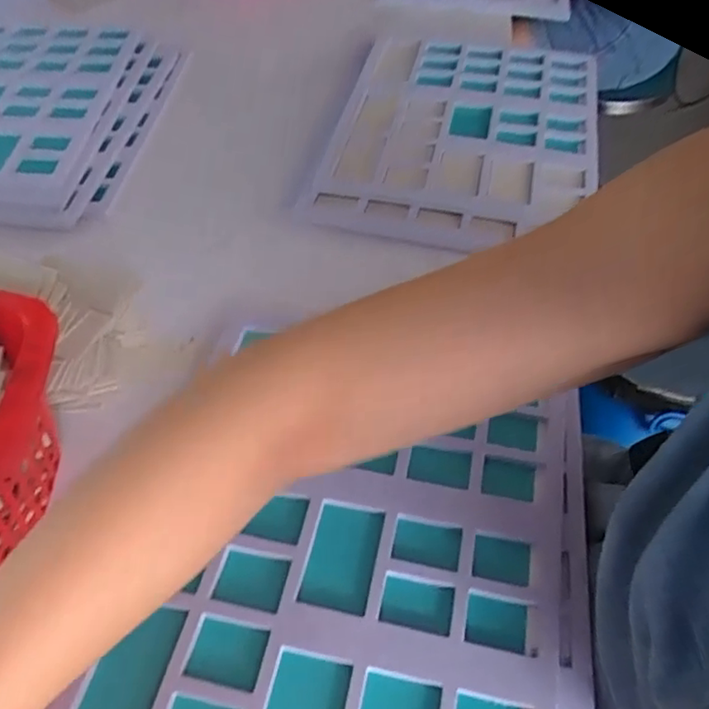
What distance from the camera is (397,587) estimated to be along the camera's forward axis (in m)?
0.504

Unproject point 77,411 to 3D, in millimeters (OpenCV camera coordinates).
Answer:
(-272, 55, 628)

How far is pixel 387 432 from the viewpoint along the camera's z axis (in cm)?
29.1

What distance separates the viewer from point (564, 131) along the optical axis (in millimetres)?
877

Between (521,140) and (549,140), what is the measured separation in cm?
4.0

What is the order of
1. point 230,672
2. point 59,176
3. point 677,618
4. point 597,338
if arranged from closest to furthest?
point 597,338
point 677,618
point 230,672
point 59,176

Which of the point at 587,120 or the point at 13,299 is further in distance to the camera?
the point at 587,120

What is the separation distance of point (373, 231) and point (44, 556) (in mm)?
574

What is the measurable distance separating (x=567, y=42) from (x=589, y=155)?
415 mm

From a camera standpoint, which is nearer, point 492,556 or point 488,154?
point 492,556

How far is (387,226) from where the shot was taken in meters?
0.772

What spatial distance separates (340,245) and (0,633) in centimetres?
58.6

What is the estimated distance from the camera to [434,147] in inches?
33.28

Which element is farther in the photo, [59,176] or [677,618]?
[59,176]

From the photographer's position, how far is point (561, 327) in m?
0.272

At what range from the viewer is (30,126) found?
0.848m

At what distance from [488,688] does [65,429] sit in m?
0.450

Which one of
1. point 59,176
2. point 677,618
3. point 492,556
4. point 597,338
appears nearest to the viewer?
point 597,338

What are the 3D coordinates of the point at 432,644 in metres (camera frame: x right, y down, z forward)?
(0.058, 0.215, 0.476)

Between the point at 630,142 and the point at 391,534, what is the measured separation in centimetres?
121.0

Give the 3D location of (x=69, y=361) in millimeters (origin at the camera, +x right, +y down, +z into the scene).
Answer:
(-248, 6, 558)

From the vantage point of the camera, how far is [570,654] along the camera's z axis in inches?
19.03

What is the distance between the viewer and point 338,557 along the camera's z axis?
51.6 centimetres
